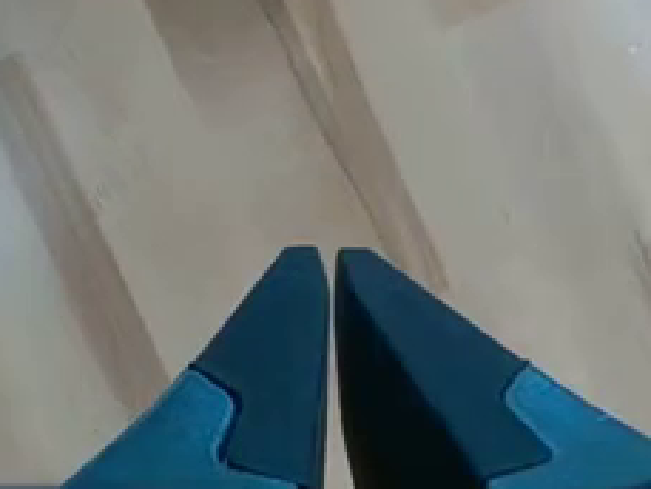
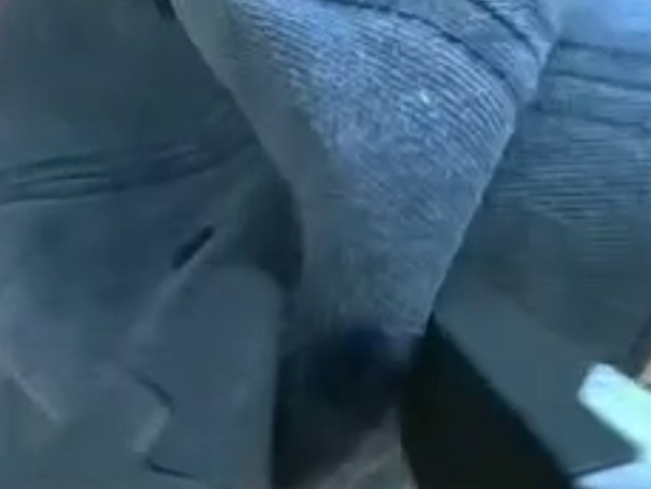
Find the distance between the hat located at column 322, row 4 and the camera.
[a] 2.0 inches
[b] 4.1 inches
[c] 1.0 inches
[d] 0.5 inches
b

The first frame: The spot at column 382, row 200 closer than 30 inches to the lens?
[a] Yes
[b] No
a

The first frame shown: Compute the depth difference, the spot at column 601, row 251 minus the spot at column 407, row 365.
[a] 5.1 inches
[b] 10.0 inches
b

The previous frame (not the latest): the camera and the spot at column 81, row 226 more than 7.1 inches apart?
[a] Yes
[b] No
a

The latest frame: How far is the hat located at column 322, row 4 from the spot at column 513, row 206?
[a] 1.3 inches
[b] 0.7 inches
a

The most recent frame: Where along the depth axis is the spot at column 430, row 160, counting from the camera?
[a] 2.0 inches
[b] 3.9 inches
b

